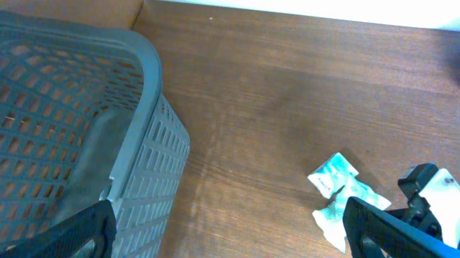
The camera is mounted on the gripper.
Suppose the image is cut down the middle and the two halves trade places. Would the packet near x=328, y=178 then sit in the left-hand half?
Yes.
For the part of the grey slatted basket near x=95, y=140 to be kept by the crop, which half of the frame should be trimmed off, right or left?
Right.
